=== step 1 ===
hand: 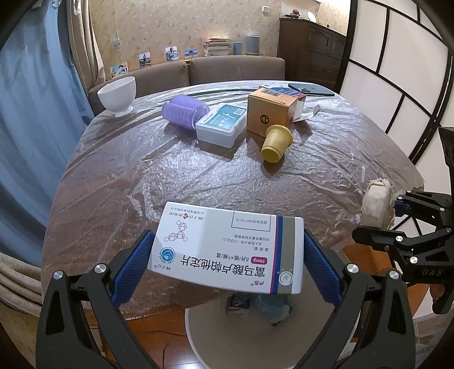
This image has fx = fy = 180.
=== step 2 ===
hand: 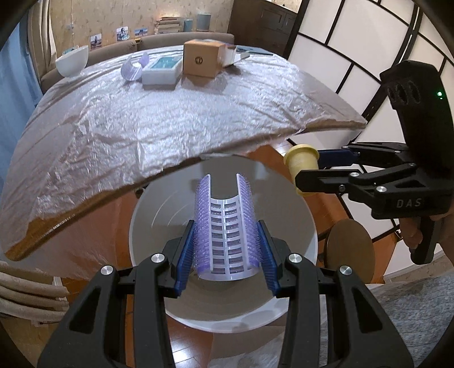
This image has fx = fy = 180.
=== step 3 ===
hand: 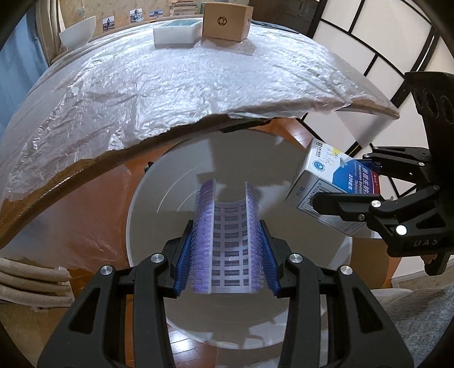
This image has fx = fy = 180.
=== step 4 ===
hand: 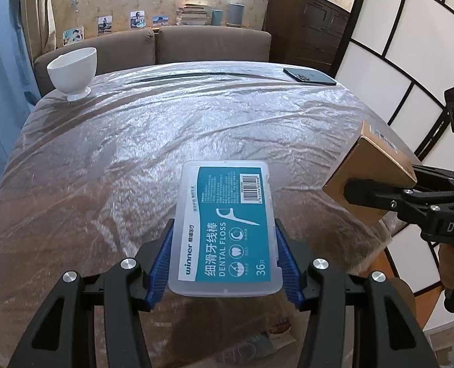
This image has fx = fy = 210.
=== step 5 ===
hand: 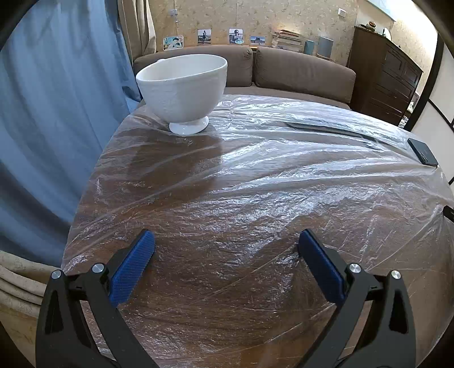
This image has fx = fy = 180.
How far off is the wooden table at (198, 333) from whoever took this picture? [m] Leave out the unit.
0.075
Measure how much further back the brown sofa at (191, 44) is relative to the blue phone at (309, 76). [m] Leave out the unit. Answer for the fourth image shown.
0.826
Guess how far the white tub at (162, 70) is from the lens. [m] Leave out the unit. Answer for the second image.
0.189
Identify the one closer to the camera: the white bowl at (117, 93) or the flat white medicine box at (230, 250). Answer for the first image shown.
flat white medicine box
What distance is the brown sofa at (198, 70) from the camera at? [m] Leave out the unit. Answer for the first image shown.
1.246
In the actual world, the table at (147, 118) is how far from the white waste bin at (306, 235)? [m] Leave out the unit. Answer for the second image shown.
0.265
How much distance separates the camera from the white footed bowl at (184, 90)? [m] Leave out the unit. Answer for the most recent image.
0.116
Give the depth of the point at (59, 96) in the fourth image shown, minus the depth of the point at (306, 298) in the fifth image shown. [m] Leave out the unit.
0.154
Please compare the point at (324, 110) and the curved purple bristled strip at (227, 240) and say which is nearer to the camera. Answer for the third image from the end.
curved purple bristled strip at (227, 240)
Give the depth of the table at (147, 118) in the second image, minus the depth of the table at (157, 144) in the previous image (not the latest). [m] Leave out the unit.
-0.038
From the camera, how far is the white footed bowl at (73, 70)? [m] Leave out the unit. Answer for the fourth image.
0.191
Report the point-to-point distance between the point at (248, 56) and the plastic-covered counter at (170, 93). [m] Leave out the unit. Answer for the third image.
0.104
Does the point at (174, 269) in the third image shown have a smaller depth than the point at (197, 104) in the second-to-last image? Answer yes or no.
Yes
